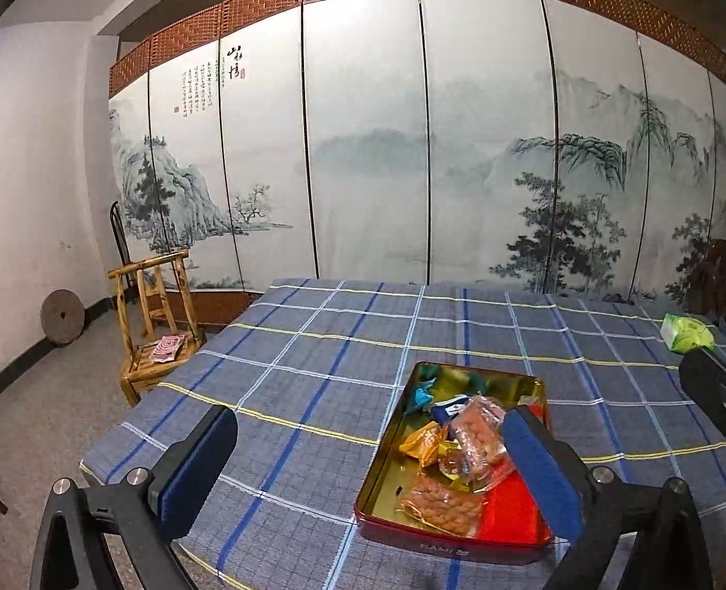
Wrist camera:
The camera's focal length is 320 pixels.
nearer item, the spot at pixel 456,273 vs the spot at pixel 488,456	The spot at pixel 488,456
nearer item, the spot at pixel 403,587 vs the spot at pixel 364,123	The spot at pixel 403,587
nearer item, the spot at pixel 599,393 vs the spot at pixel 514,364	The spot at pixel 599,393
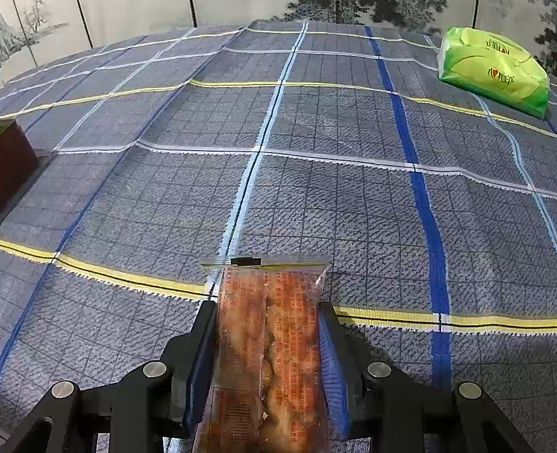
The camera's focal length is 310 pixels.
nearer item, the spot at pixel 245,206 vs the spot at pixel 373,116	The spot at pixel 245,206
nearer item, the spot at pixel 154,25 vs the spot at pixel 480,286	The spot at pixel 480,286
nearer item, the spot at pixel 287,368 vs the spot at pixel 365,258	The spot at pixel 287,368
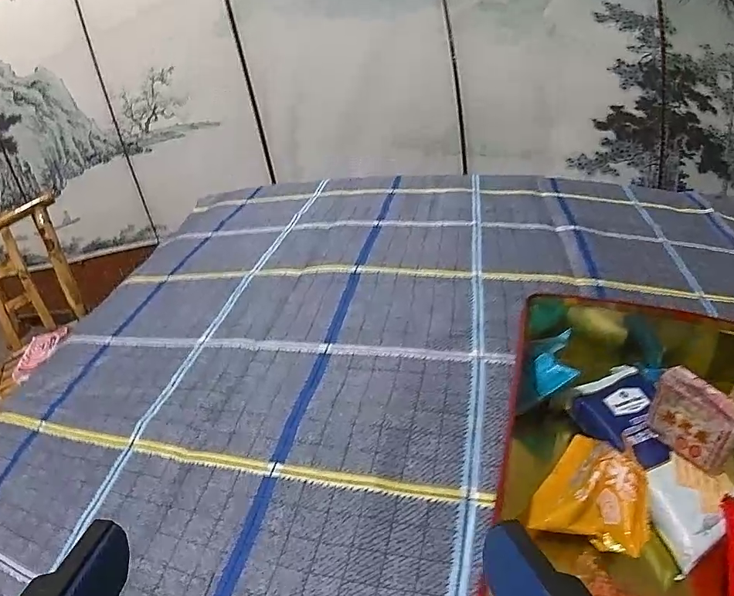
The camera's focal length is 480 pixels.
nearer item, the spot at pixel 294,12 vs the spot at pixel 599,428	The spot at pixel 599,428
nearer item, the spot at pixel 18,212 vs the spot at pixel 594,448	The spot at pixel 594,448
nearer item, the spot at pixel 144,149 vs the spot at pixel 392,5	The spot at pixel 392,5
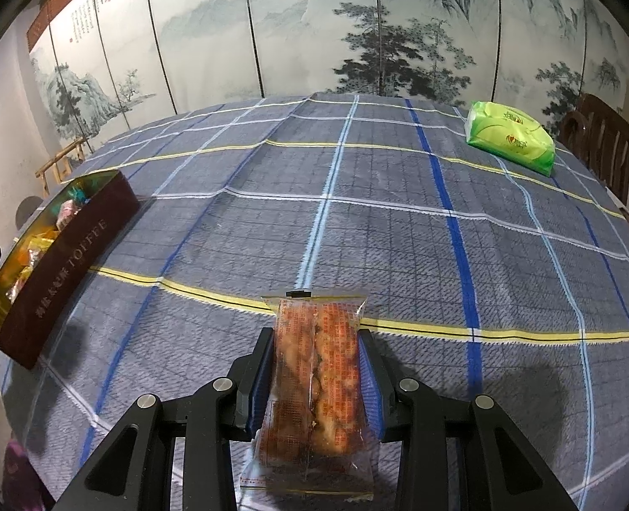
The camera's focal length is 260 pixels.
nearer item, the spot at pixel 128,311 vs the spot at pixel 334,190	The spot at pixel 128,311
nearer item, the spot at pixel 337,145 vs the spot at pixel 206,236	The spot at pixel 206,236
nearer item, the spot at pixel 153,209 vs the spot at pixel 176,313	The spot at pixel 176,313
